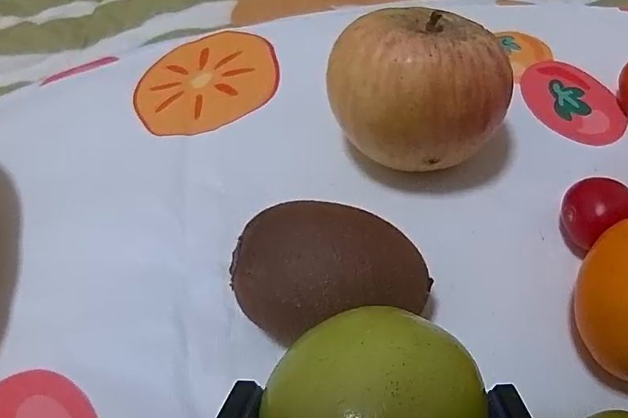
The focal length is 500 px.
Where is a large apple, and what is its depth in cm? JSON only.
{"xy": [420, 89], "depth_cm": 15.7}
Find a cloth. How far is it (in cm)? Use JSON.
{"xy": [123, 225], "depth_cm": 19.4}
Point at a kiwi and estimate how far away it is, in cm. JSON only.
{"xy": [329, 268], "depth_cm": 14.8}
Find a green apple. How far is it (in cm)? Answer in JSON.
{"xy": [370, 409], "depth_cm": 9.3}
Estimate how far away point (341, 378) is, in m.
0.10
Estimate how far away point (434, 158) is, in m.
0.18
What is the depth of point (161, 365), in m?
0.17
